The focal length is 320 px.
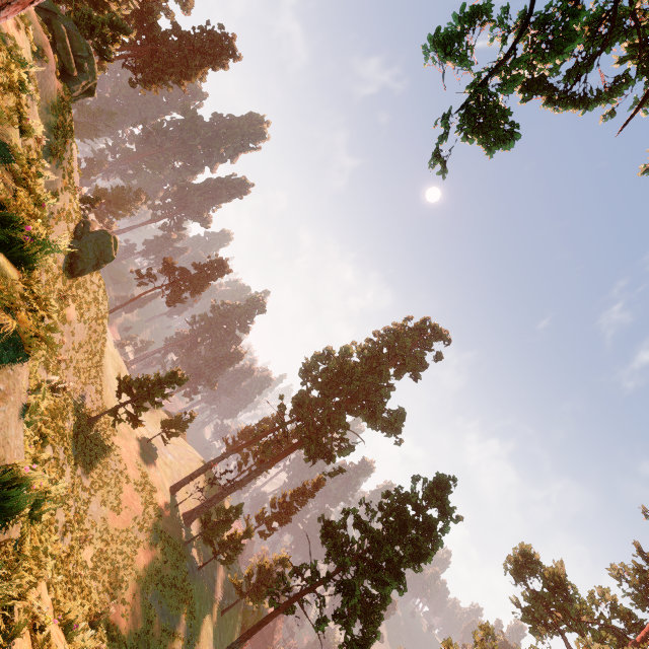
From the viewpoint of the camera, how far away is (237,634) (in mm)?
40031

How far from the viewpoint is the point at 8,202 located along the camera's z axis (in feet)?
12.6

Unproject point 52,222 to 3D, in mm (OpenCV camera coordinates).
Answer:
(-15654, -5859, 18656)

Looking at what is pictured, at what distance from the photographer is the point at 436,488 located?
84.1 feet

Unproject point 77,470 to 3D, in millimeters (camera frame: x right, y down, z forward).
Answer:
(-18025, 10622, 23688)

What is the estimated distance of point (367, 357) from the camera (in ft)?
138

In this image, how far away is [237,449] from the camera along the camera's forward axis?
3972 centimetres

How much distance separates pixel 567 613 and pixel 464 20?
51.8m

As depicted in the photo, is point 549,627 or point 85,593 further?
point 549,627

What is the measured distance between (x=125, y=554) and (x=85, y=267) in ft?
71.1

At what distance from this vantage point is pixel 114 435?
31078 millimetres

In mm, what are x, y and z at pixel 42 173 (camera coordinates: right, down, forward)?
(-4593, -2449, 5277)

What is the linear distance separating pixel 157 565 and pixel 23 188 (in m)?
32.3

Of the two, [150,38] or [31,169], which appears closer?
[31,169]

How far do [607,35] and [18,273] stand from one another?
18.7 m

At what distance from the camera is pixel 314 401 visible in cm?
4094

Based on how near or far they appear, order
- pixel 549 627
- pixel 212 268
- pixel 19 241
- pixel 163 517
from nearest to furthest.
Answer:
pixel 19 241, pixel 163 517, pixel 549 627, pixel 212 268

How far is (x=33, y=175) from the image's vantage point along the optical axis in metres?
5.04

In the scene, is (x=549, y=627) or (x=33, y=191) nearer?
(x=33, y=191)

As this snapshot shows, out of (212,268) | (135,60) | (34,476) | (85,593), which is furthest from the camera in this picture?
(212,268)

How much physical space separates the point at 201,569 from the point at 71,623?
3608 cm

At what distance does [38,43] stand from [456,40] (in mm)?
16468

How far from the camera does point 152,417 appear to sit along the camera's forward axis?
58594 millimetres
